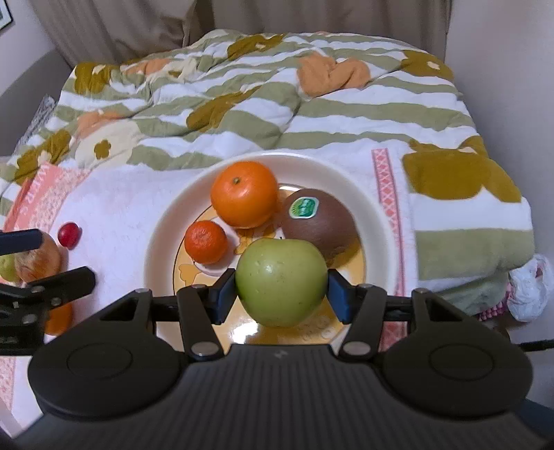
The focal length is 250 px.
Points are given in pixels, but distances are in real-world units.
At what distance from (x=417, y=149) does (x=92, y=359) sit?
1.738 ft

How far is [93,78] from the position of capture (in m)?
0.78

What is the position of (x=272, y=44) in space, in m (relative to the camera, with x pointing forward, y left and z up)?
(0.869, 0.026, 0.669)

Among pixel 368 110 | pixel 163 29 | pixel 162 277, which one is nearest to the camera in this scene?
pixel 162 277

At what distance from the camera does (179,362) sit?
50 mm

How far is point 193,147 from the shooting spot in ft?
1.80

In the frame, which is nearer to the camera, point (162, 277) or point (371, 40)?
point (162, 277)

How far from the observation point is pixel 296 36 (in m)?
0.85

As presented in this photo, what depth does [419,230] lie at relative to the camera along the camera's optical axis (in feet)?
1.10

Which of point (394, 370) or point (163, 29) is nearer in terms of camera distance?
point (394, 370)

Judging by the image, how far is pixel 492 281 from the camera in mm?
356

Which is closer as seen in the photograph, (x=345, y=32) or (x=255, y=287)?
(x=255, y=287)

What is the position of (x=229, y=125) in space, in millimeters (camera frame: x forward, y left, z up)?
(536, 109, 192)

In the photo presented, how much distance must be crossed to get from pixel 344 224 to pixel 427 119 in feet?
1.72

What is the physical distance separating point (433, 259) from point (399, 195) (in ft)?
0.55

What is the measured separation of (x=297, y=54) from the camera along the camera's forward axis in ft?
2.46

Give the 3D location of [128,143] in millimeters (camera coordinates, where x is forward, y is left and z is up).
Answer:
(648, 442, 205)

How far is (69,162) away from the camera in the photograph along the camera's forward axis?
25.82 inches

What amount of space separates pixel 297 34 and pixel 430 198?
3.045 ft

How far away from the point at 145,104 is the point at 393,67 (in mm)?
839

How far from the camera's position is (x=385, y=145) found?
44.4cm

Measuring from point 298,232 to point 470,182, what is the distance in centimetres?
31.9

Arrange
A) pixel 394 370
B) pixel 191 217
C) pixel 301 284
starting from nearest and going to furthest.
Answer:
1. pixel 394 370
2. pixel 301 284
3. pixel 191 217
